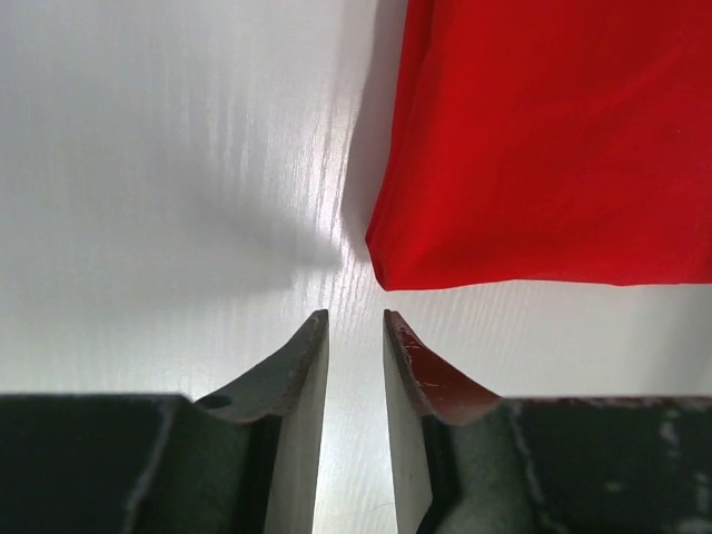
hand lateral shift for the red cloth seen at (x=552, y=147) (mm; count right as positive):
+75
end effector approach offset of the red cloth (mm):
58
